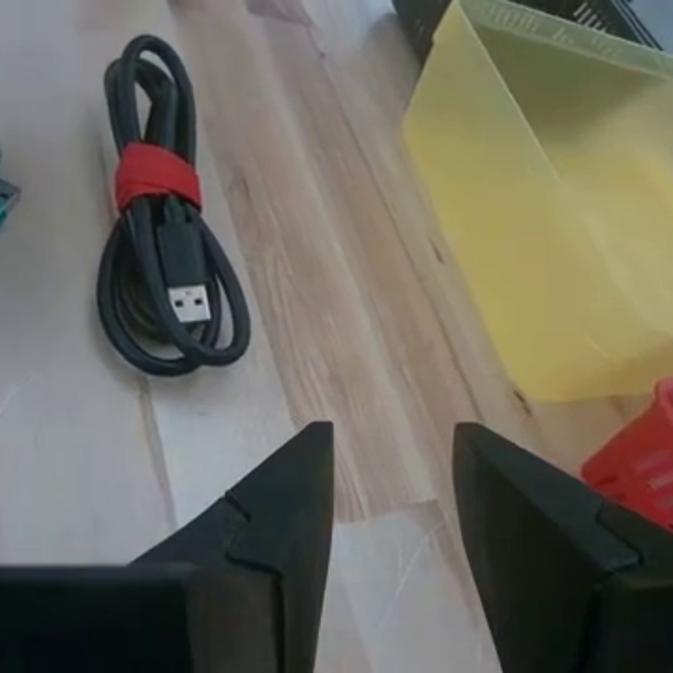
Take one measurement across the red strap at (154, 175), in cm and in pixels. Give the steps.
Actual span ≈ 2.7 cm
Endpoints: (114, 177), (196, 173)
Span in pixels = sqrt((196 - 114)^2 + (177 - 173)^2) = 82 px
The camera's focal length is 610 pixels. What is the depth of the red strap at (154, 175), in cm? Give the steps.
Distance = focal length * actual span / span in pixels = 610 * 2.7 / 82 = 20.1 cm
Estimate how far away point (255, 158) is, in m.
0.262
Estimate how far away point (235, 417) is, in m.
0.195
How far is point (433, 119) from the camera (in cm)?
28.7
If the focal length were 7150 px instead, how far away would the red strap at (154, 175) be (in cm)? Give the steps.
Distance = focal length * actual span / span in pixels = 7150 * 2.7 / 82 = 235.4 cm
